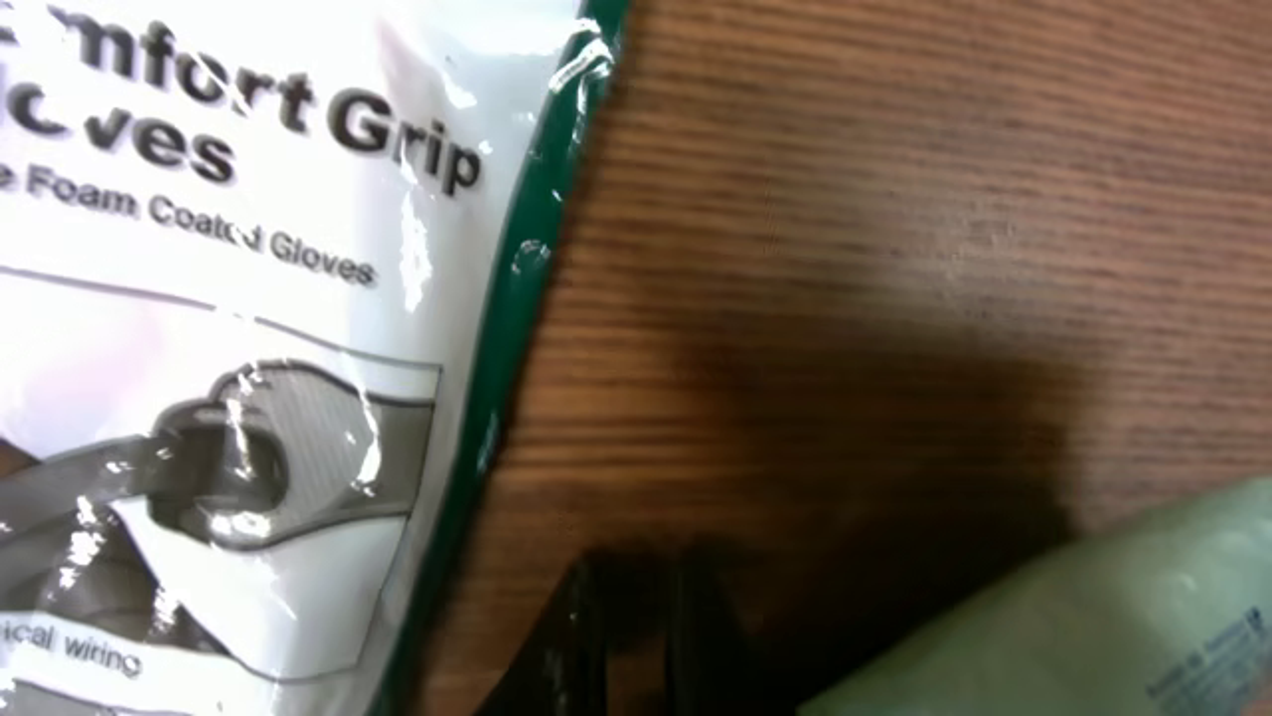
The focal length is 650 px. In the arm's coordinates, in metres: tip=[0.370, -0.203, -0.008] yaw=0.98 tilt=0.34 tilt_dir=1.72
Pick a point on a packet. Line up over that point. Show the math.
Packet: pixel (289, 160)
Spot straight below the gripper: (625, 572)
Gap right in the image ≈ -0.037 m
Gap up in the image ≈ 0.059 m
Image right, in the arm's axes = (cos(yaw), sin(yaw)) = (cos(0.98), sin(0.98)) = (0.557, 0.830)
Image up, in the arm's axes = (-sin(yaw), cos(yaw)) = (-0.830, 0.557)
Move = gap right × image right + gap up × image up = -0.037 × (0.557, 0.830) + 0.059 × (-0.830, 0.557) = (-0.070, 0.002) m
Goal = tip + move = (0.370, -0.203) + (-0.070, 0.002) = (0.300, -0.201) m
Distance to move = √((-0.070)² + 0.002²) = 0.070 m
Already lined up (within 0.02 m)? 0.070 ≥ 0.02, so no
